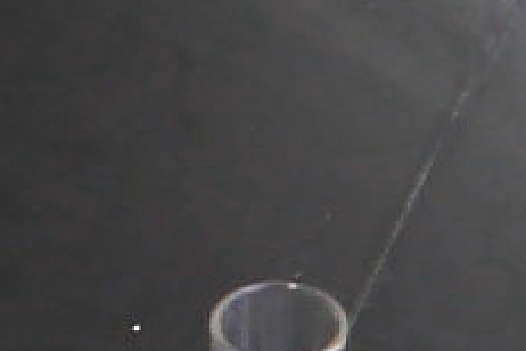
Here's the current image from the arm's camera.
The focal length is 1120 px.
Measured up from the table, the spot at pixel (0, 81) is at 0.00 meters.
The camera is 0.27 meters above the table.
